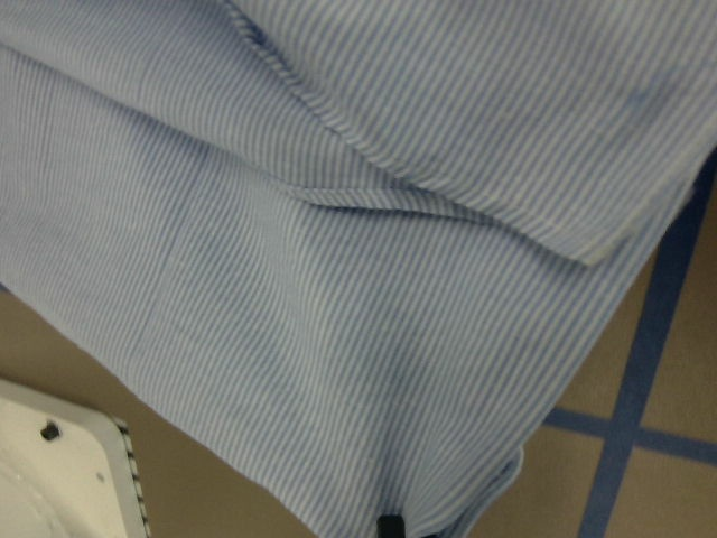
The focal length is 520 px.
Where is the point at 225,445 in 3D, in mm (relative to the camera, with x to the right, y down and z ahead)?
(-51, 68, 198)

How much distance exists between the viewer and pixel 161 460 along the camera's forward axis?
1.050 ft

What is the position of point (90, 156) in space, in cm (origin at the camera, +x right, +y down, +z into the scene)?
(-11.3, -4.6, 21.6)

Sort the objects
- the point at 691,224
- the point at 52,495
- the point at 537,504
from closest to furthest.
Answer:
the point at 691,224
the point at 537,504
the point at 52,495

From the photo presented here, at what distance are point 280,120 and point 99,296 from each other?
0.118 metres

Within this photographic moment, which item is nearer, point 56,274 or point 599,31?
point 599,31

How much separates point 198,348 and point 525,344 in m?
0.125

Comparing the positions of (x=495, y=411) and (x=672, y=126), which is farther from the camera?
(x=495, y=411)

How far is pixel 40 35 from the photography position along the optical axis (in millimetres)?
194

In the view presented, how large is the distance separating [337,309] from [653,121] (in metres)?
0.108

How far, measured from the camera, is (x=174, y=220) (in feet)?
0.676

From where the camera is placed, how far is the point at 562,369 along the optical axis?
15.8cm

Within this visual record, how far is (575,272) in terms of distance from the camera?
15.5 centimetres

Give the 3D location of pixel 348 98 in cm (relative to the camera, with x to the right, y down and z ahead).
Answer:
(-0.3, -5.2, 15.8)

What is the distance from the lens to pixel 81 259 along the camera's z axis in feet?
0.735

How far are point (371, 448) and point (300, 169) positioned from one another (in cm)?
9.5

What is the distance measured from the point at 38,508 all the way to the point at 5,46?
0.332 m

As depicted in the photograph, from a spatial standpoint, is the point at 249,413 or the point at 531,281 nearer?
the point at 531,281

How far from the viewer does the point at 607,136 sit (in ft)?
0.478

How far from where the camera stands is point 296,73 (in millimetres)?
164

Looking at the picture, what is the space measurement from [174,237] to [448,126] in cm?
11.7

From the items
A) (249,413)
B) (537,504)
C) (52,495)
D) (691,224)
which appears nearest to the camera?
(691,224)

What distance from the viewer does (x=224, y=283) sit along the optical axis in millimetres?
205
